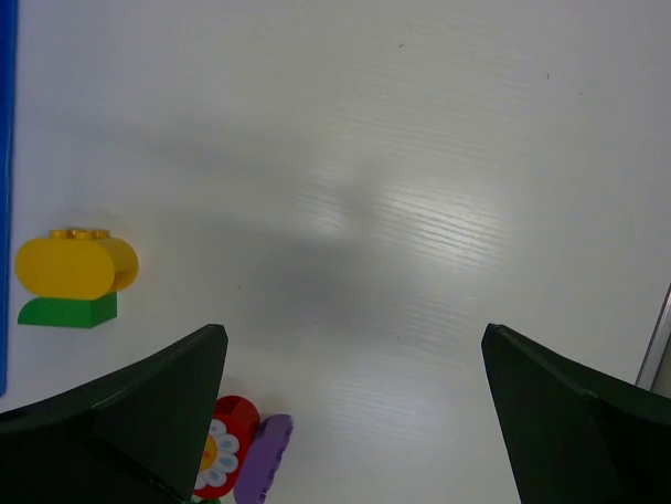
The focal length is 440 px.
The purple oval brick is at a depth of 11.4 inches.
The lateral shift required before the jaws line up with the purple oval brick is 2.3 inches to the left.
